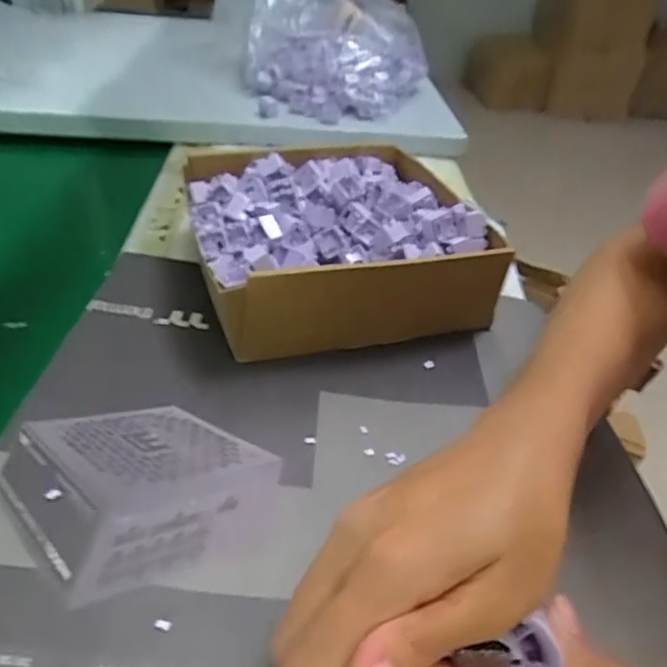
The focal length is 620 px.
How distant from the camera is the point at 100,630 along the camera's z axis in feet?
0.847

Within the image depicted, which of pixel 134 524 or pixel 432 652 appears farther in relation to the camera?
pixel 134 524

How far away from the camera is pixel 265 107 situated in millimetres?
791

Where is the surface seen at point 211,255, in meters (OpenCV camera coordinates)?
(-0.085, -0.055, 0.433)

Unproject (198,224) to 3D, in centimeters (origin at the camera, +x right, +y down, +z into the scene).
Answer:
(-9.6, -7.7, 44.0)

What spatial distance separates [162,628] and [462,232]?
0.324 m

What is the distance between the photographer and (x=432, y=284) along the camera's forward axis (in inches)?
16.51

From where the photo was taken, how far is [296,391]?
396 millimetres

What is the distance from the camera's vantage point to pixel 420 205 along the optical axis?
49.2 cm

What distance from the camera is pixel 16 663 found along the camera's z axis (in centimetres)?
24.3

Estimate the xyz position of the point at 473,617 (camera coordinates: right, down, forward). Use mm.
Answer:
(44, 89, 196)

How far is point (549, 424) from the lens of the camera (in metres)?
0.260

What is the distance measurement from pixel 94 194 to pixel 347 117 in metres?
0.338

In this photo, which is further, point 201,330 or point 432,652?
point 201,330

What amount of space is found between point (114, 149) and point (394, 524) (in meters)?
0.663

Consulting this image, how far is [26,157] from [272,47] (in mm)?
330

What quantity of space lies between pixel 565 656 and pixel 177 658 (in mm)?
153

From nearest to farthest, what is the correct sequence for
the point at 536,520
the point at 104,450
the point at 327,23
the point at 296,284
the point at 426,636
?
the point at 426,636 → the point at 536,520 → the point at 104,450 → the point at 296,284 → the point at 327,23

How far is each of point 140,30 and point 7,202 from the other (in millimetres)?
381

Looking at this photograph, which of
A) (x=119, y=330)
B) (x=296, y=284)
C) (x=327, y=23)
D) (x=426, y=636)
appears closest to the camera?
(x=426, y=636)

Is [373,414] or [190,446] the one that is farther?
[373,414]

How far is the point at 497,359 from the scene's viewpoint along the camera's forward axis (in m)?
0.438

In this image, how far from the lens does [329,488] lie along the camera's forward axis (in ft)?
1.103
